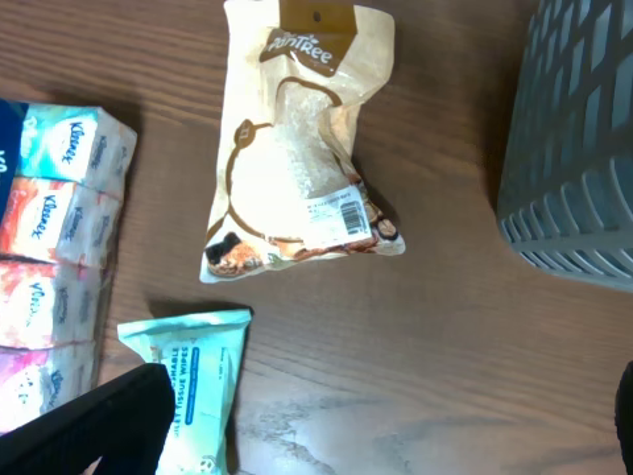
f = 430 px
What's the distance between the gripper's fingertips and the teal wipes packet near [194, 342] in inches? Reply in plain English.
From the fingertips, the distance to the teal wipes packet near [194, 342] comes to 9.4 inches.
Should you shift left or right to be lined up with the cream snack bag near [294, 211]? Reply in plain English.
To line up with the cream snack bag near [294, 211], the gripper must shift left.
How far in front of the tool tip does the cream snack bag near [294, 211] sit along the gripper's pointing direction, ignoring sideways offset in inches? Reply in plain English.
Along the gripper's pointing direction, the cream snack bag near [294, 211] lies ahead of the fingertips by 8.7 inches.
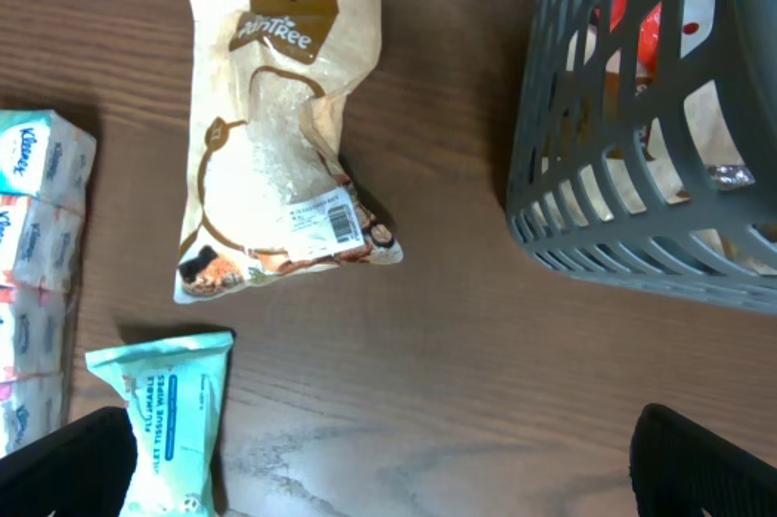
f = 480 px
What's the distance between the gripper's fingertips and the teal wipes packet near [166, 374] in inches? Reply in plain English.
From the fingertips, the distance to the teal wipes packet near [166, 374] comes to 9.2 inches.
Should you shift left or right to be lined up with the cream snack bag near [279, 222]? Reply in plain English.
To line up with the cream snack bag near [279, 222], the gripper must shift left.
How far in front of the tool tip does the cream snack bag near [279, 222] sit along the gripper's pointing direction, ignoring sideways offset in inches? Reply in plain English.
Along the gripper's pointing direction, the cream snack bag near [279, 222] lies ahead of the fingertips by 8.7 inches.
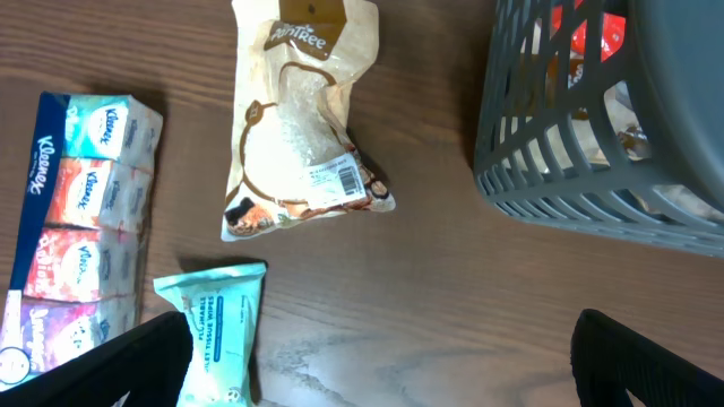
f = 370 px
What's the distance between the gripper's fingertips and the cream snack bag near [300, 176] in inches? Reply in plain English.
From the fingertips, the distance to the cream snack bag near [300, 176] comes to 9.2 inches.
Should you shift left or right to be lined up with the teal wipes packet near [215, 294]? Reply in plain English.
To line up with the teal wipes packet near [215, 294], the gripper must shift left.
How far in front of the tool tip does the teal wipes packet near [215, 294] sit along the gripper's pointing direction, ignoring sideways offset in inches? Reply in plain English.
Along the gripper's pointing direction, the teal wipes packet near [215, 294] lies ahead of the fingertips by 6.4 inches.
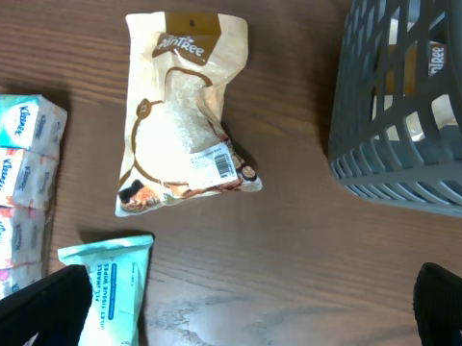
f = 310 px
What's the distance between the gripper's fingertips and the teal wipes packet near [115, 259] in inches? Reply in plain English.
From the fingertips, the distance to the teal wipes packet near [115, 259] comes to 9.5 inches.
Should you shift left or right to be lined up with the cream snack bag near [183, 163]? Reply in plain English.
To line up with the cream snack bag near [183, 163], the gripper must shift left.
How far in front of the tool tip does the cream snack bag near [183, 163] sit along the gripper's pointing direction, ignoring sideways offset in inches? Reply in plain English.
Along the gripper's pointing direction, the cream snack bag near [183, 163] lies ahead of the fingertips by 8.7 inches.
